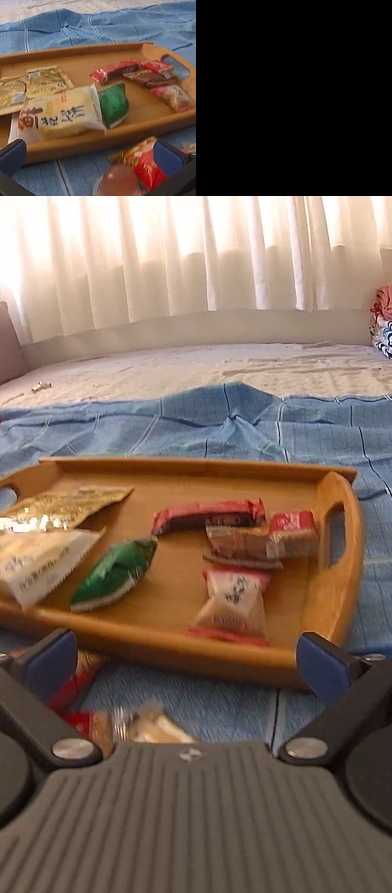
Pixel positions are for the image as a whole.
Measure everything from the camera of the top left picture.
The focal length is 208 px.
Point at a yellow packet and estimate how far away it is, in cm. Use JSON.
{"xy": [62, 116], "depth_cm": 22.5}
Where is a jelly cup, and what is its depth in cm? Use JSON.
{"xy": [117, 180], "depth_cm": 16.5}
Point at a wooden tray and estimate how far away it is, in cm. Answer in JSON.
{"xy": [184, 121], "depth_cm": 24.8}
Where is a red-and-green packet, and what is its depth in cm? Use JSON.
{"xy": [145, 163], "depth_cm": 17.1}
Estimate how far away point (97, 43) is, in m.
0.479
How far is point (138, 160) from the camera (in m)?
0.180
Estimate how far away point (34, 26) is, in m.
0.571
